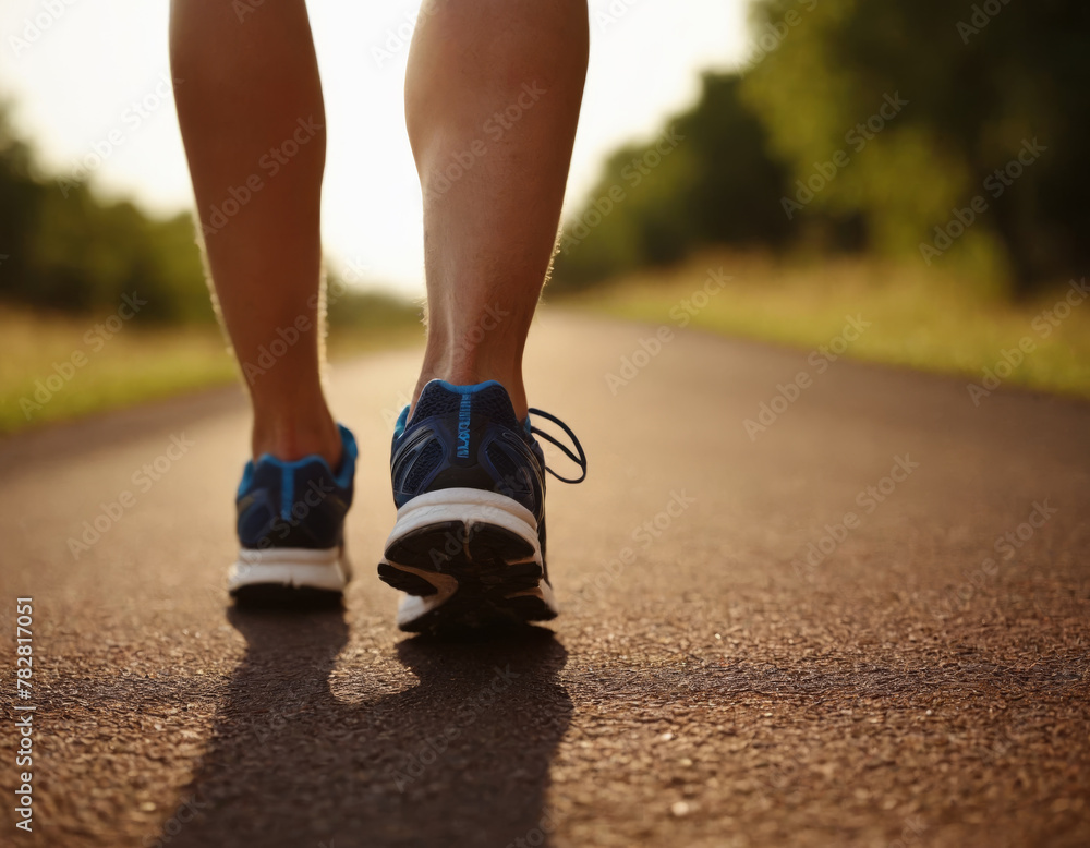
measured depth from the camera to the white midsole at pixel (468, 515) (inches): 28.1
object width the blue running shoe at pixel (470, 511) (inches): 4.1
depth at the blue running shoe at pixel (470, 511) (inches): 28.2
